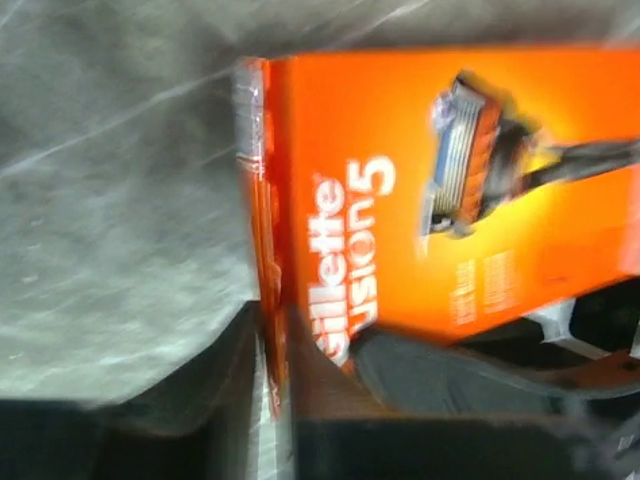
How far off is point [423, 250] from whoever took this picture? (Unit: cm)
about 16.8 cm

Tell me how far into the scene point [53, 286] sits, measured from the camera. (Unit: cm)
about 18.6 cm

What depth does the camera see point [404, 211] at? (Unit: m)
about 0.162 m

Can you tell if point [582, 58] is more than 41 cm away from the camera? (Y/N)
N

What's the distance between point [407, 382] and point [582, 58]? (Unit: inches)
about 5.0 in

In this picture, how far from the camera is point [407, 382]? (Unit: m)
about 0.171 m

